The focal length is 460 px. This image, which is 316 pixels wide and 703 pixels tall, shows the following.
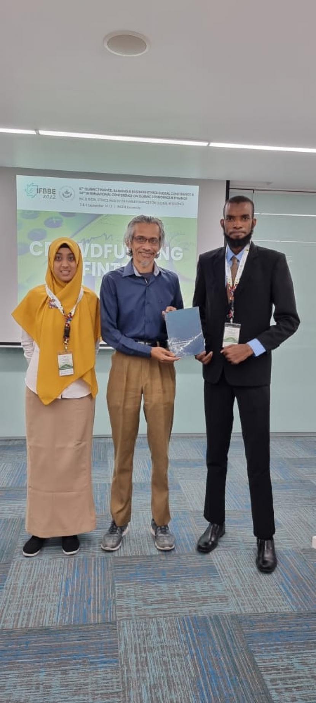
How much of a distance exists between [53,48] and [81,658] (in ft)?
8.08

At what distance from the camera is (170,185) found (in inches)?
167

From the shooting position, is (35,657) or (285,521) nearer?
(35,657)

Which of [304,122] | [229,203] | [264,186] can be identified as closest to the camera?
[229,203]

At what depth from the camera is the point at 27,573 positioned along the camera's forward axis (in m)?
2.19

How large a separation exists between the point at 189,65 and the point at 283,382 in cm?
325

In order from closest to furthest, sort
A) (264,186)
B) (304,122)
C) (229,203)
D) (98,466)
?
(229,203)
(304,122)
(98,466)
(264,186)

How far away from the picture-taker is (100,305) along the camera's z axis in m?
2.28

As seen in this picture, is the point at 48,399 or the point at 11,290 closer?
the point at 48,399

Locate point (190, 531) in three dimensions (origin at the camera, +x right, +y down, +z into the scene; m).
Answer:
(0.19, 1.03, 2.64)

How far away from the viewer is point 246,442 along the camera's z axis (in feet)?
7.27

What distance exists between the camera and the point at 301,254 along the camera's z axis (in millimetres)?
4586

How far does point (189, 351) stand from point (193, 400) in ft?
8.31

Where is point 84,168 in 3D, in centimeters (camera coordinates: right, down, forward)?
(-63, -157, 395)

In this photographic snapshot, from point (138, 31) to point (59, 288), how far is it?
1.12 meters

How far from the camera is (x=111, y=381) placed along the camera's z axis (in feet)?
7.54

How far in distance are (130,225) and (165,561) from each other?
168 centimetres

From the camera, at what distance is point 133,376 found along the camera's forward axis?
2252 mm

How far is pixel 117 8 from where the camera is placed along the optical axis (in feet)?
5.66

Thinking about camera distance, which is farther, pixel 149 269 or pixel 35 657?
pixel 149 269

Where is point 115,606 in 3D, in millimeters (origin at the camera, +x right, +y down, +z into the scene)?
(-181, 1084, 1954)

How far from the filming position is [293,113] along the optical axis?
2635 mm

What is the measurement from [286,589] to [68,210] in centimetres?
347
